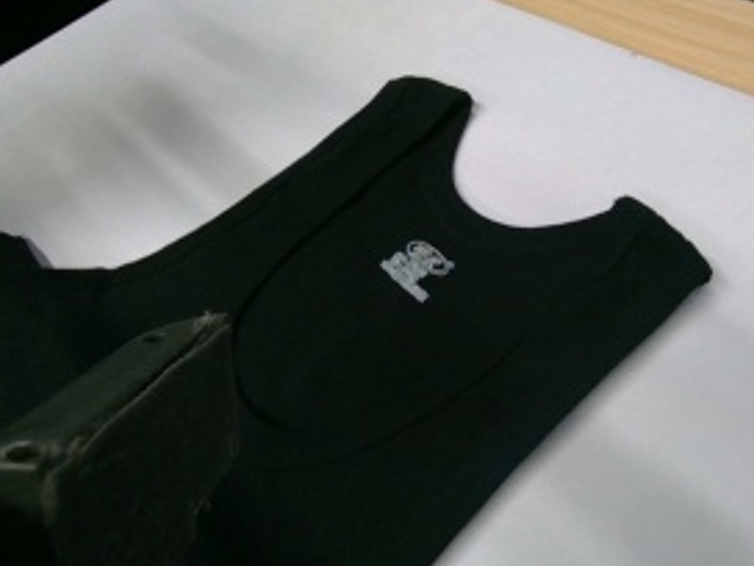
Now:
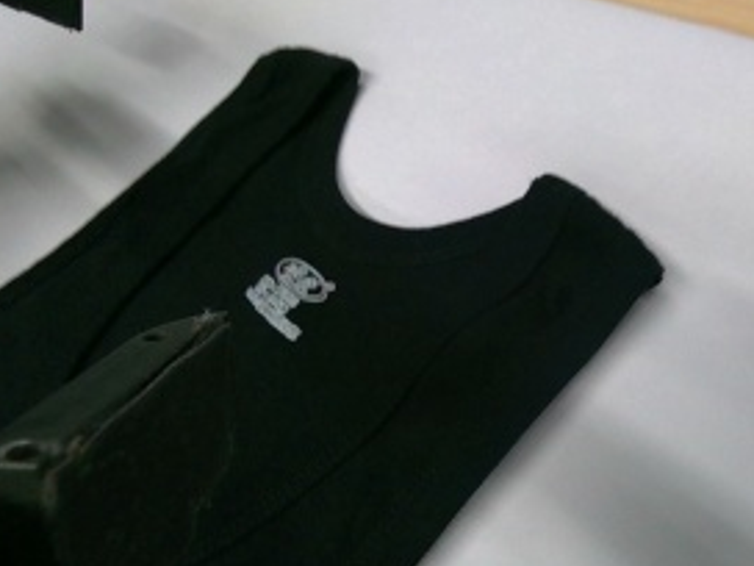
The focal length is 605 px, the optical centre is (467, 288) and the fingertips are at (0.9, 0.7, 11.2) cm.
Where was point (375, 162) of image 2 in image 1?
[485, 173]
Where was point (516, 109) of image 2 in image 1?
[601, 144]
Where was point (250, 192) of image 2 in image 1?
[383, 188]
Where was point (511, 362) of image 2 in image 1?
[594, 329]
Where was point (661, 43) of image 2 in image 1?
[716, 104]
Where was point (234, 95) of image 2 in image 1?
[366, 110]
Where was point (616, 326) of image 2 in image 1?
[673, 310]
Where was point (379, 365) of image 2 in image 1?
[491, 324]
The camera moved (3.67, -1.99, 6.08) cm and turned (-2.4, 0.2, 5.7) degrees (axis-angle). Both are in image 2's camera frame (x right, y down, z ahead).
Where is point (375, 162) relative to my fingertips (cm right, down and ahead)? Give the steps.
Match in image 1: (485, 173)
Lens distortion: small
Corrected for the turn = (485, 173) rotated by (2.4, -0.2, -5.7) degrees = (470, 145)
Disparity in x = 470 - 375 = 95 px
Pixels from centre = 470 - 467 = 3 px
Depth = (focal length * move right - pixels from centre * move ahead) / disparity = (605 * 3.67 - 3 * 6.08) / 95 = (2220.35 - 18.24) / 95 = 2202.11 / 95 = 23.2 cm
Right of the camera = (x - centre x) * depth / focal length = (375 - 467) * 23.2 / 605 = -3.5 cm
Down from the camera = (y - centre y) * depth / focal length = (162 - 288) * 23.2 / 605 = -4.8 cm
From the fingertips = (right, down, depth) - fingertips = (-3.5, -4.8, 23.2) - (0.9, 0.7, 11.2) = (-4.4, -5.5, 12.0) cm
Would the fingertips close on that exact spot? no
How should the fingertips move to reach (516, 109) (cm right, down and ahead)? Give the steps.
Match in image 1: (601, 144)
Lens distortion: small
Corrected for the turn = (601, 144) rotated by (2.4, -0.2, -5.7) degrees = (584, 104)
Disparity in x = 584 - 516 = 68 px
Pixels from centre = 584 - 467 = 117 px
Depth = (focal length * move right - pixels from centre * move ahead) / disparity = (605 * 3.67 - 117 * 6.08) / 68 = (2220.35 - 711.36) / 68 = 1508.99 / 68 = 22.2 cm
Right of the camera = (x - centre x) * depth / focal length = (516 - 467) * 22.2 / 605 = 1.8 cm
Down from the camera = (y - centre y) * depth / focal length = (109 - 288) * 22.2 / 605 = -6.6 cm
From the fingertips = (right, down, depth) - fingertips = (1.8, -6.6, 22.2) - (0.9, 0.7, 11.2) = (0.9, -7.3, 11.0) cm
Would the fingertips close on that exact spot? no
